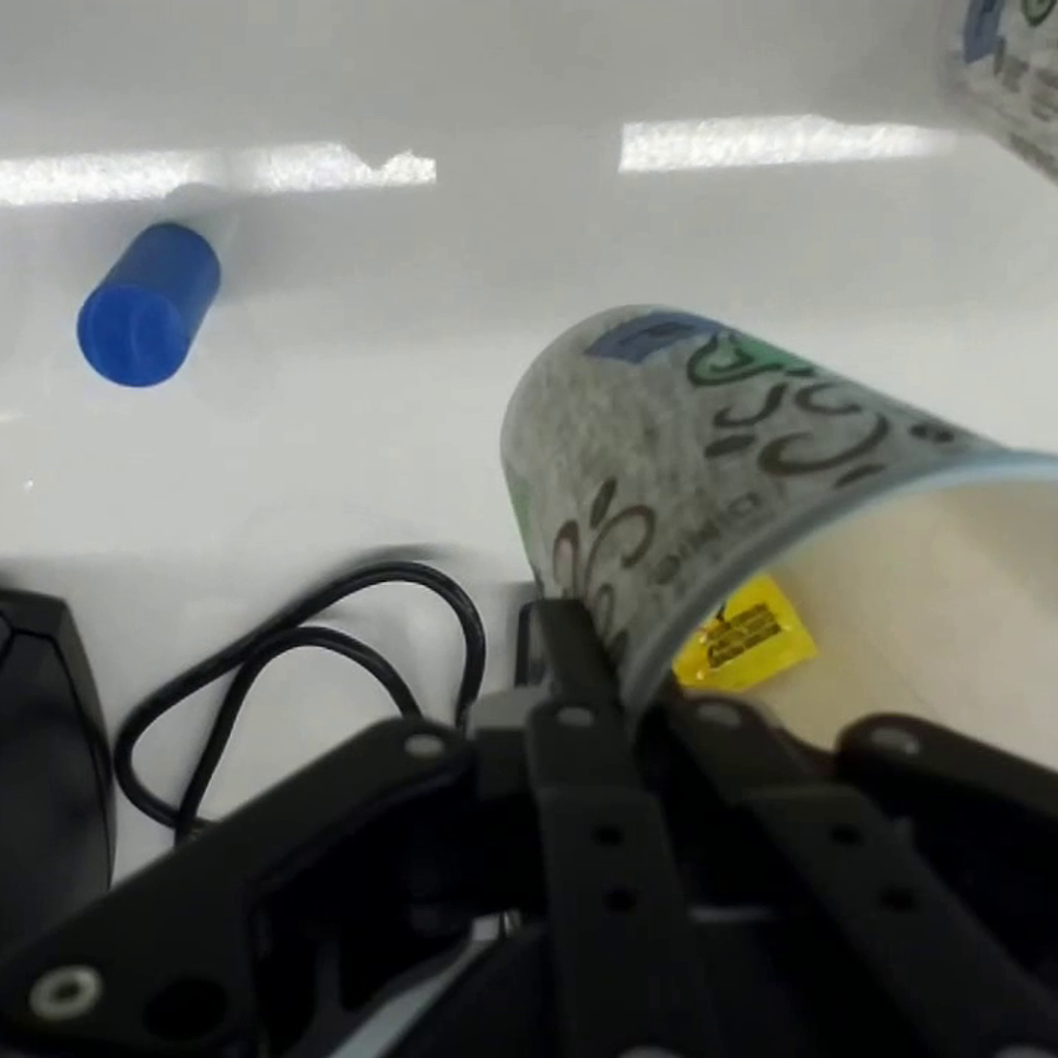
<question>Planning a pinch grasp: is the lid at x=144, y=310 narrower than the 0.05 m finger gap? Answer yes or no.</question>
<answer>yes</answer>
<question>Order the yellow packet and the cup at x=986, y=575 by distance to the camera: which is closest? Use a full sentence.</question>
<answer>Of the cup at x=986, y=575 and the yellow packet, the one nearer the lens is the cup.</answer>
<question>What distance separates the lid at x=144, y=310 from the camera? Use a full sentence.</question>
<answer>The lid at x=144, y=310 sits 0.280 m from the camera.</answer>
